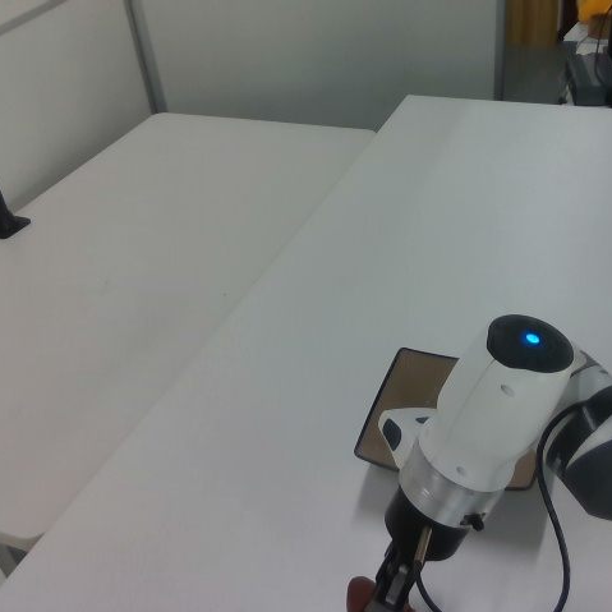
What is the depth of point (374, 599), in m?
0.686
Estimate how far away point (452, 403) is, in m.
0.620
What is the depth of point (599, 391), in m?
0.645
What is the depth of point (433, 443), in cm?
64.3
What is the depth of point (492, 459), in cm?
61.9
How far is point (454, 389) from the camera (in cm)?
62.1
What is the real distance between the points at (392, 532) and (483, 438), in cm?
14.8
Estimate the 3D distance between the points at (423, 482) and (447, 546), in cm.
7.5
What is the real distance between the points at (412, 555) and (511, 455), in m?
0.144
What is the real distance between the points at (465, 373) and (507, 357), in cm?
3.9
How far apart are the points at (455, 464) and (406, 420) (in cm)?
8.8
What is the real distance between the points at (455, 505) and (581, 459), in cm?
10.9
